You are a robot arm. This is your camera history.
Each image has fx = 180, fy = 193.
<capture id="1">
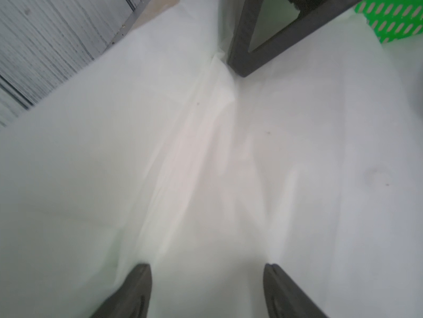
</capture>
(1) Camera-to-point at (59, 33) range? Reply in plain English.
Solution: About 22.0 centimetres.
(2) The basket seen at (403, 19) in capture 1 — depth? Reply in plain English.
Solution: The basket seen at (403, 19) in capture 1 sits about 18.4 centimetres away.
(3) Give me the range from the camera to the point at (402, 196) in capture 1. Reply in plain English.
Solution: The depth is 10.6 centimetres.
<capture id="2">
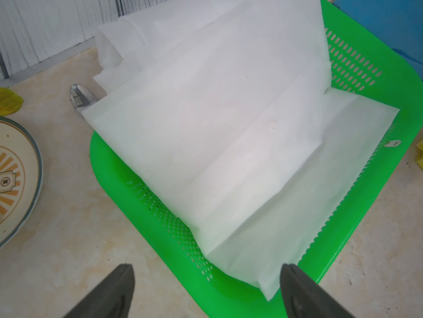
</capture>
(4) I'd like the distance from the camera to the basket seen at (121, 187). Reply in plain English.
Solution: Roughly 16.3 centimetres.
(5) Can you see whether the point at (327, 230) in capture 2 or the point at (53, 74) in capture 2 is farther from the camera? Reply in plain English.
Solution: The point at (53, 74) in capture 2 is more distant.
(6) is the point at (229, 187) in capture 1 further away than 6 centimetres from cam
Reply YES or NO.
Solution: YES
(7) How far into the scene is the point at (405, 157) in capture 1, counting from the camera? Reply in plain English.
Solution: Maybe 11.5 centimetres.
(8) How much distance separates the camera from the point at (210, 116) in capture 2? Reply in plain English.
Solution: 19.5 centimetres, roughly.
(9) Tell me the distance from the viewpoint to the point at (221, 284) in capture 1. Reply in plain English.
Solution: I'd estimate 9.6 centimetres.
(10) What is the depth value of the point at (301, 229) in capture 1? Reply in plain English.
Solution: It's about 10.4 centimetres away.
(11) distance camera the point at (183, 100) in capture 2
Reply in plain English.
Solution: The point at (183, 100) in capture 2 sits about 18.5 centimetres away.
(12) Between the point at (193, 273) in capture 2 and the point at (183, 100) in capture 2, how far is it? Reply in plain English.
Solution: Straight line: 15.2 centimetres.
